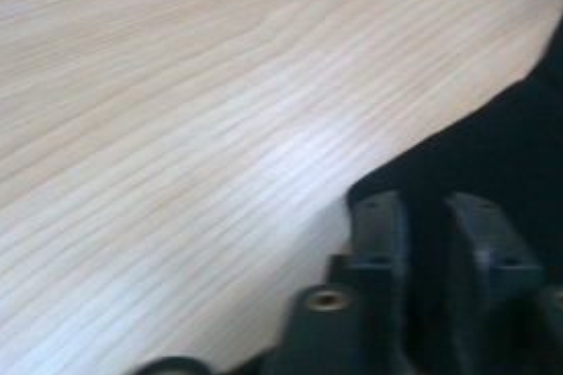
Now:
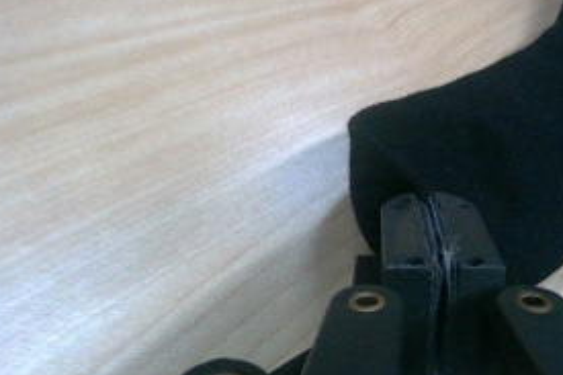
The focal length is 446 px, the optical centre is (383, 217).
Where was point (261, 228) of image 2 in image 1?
[86, 103]
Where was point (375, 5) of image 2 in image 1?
out of view
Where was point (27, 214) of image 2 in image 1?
out of view
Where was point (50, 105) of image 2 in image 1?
out of view
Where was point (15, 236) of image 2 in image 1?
out of view
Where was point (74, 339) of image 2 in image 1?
out of view
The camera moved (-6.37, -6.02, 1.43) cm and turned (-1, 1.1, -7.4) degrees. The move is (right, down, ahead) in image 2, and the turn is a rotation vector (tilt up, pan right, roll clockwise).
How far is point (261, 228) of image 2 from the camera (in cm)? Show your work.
Same point in image 1: (86, 103)
Lens distortion: small
Corrected for the turn = (86, 103) rotated by (1, -1.1, 7.4) degrees = (90, 55)
Shift in y = 55 - 228 = -173 px
Pixels from centre = 55 - 217 = -162 px
Depth = (focal length × move down - pixels from centre × move ahead) / shift = (446 × (-6.02) - (-162) × 1.43) / (-173) = (-2684.92 - (-231.66)) / (-173) = -2453.26 / (-173) = 14.2 cm
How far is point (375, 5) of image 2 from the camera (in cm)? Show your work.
Same point in image 1: out of view, so can't triangulate
Depth ≈ 20.5 cm
